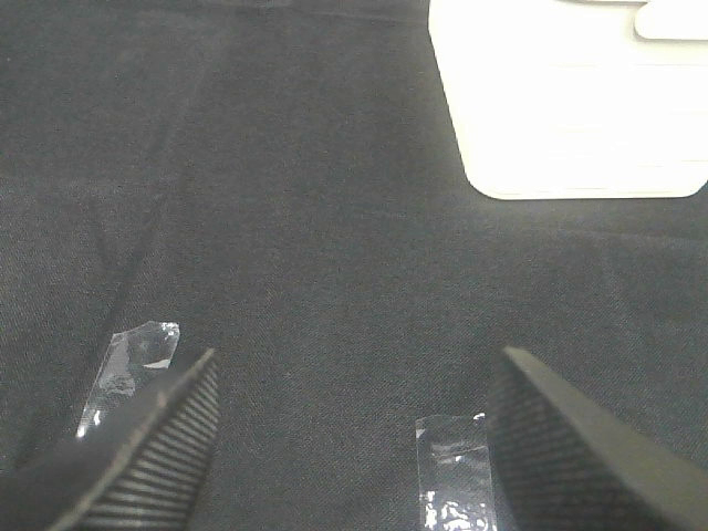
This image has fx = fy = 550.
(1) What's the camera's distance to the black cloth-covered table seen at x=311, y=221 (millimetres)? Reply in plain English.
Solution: The estimated depth of the black cloth-covered table seen at x=311, y=221 from the camera is 466 millimetres.
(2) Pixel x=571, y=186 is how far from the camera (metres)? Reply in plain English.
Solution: The z-distance from the camera to pixel x=571, y=186 is 0.485 metres.
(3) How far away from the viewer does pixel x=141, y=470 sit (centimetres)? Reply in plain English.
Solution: From the lens, pixel x=141, y=470 is about 8.2 centimetres away.
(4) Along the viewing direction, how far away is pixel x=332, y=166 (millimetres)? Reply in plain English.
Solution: The distance from the camera to pixel x=332, y=166 is 512 millimetres.
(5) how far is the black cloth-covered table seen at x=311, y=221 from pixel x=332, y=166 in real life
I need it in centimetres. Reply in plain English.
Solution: Pixel x=332, y=166 and the black cloth-covered table seen at x=311, y=221 are 7.2 centimetres apart.
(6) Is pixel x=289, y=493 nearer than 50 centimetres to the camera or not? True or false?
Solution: True
